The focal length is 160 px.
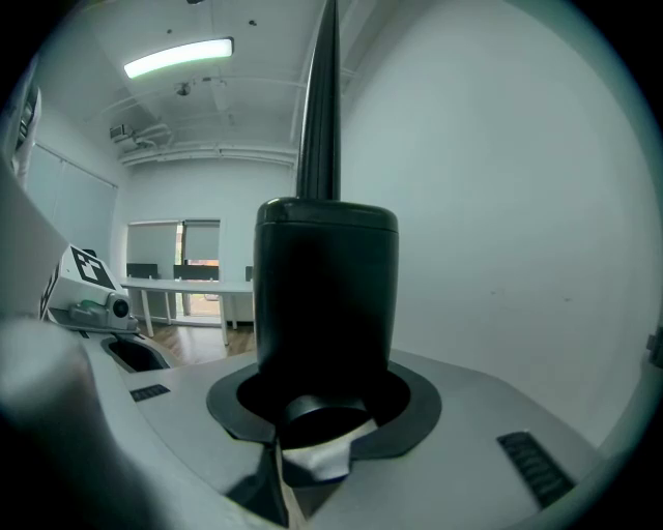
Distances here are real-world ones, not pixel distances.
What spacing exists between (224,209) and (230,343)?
199.8 centimetres

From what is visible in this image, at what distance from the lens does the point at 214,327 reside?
2093 millimetres

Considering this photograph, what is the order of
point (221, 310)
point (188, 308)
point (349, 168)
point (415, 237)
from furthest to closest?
point (188, 308) → point (221, 310) → point (349, 168) → point (415, 237)

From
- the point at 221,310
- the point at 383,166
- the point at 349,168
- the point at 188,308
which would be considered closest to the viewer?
the point at 383,166

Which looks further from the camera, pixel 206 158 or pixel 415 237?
pixel 206 158

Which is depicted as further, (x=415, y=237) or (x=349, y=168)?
(x=349, y=168)

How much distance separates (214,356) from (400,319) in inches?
77.02

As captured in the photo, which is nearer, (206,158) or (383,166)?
(383,166)

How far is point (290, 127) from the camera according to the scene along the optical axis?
7.192 feet

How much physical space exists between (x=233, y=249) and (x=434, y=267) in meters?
2.551

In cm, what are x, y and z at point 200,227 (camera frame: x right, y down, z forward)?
(-211.7, -62.3, 208.8)

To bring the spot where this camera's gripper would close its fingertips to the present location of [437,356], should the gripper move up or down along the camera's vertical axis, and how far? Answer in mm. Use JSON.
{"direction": "down", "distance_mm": 332}

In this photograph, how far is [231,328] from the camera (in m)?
2.152

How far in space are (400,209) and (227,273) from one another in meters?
2.460

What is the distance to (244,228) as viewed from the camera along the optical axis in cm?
227.5

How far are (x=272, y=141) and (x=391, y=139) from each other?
7.670 ft

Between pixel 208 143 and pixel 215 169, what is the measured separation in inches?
18.82

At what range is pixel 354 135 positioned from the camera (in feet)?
3.912

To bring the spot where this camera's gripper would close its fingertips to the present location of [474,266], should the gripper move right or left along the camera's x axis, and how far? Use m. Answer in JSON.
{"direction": "right", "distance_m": 0.503}

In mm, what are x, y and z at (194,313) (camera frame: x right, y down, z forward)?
(-2442, 860, 2224)

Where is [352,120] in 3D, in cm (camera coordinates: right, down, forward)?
(22.8, -147.7, 125.0)

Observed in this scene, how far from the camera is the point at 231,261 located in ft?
7.233

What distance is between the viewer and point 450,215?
0.509 meters

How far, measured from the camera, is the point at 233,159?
6.843ft

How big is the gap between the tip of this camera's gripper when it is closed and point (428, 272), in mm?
656

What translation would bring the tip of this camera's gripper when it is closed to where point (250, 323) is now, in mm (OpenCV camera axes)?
(-1312, 906, 2223)

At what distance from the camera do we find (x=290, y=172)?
246.0 cm
